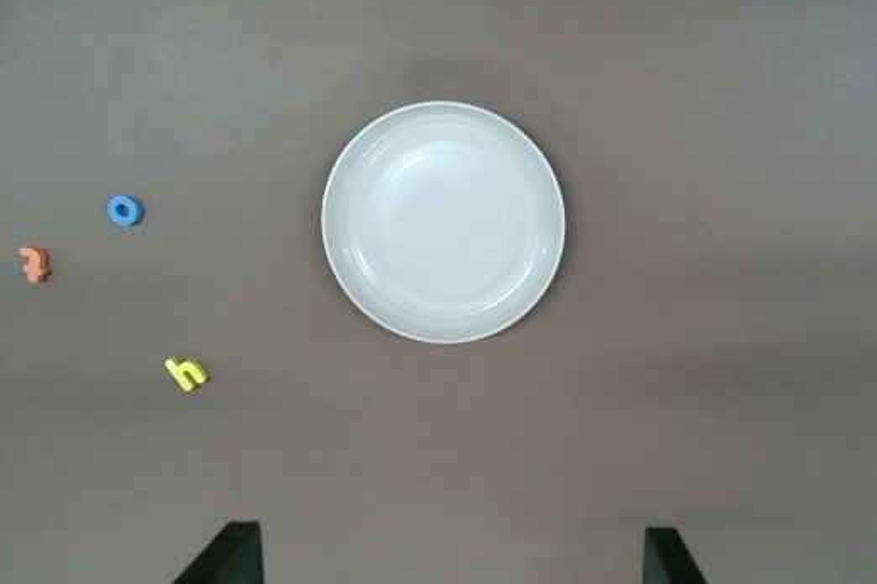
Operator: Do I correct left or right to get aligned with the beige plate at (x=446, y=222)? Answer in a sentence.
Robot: That's left.
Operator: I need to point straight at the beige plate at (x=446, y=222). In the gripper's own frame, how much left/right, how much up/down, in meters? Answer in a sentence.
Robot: You'd move 0.03 m left and 0.08 m up.
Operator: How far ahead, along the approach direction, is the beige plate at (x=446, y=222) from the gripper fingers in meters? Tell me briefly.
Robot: Approx. 0.40 m.
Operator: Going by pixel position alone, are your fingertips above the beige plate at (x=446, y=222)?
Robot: No.
